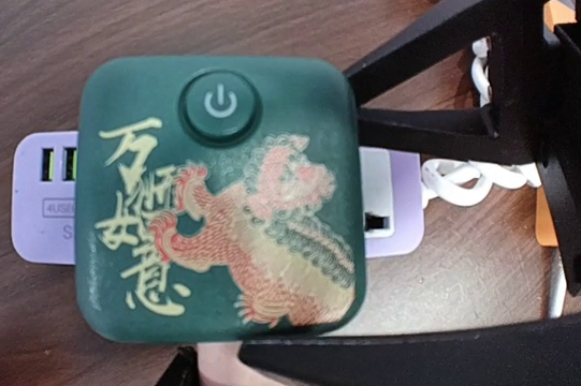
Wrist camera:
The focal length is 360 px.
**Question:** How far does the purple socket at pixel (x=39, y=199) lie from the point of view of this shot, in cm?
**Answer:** 11.8 cm

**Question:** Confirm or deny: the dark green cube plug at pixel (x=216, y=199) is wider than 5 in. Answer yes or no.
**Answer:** no

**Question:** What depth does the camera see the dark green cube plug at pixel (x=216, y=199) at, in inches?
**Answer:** 2.5 in

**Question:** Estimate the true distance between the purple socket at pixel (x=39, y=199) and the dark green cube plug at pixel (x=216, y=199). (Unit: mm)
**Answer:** 90 mm

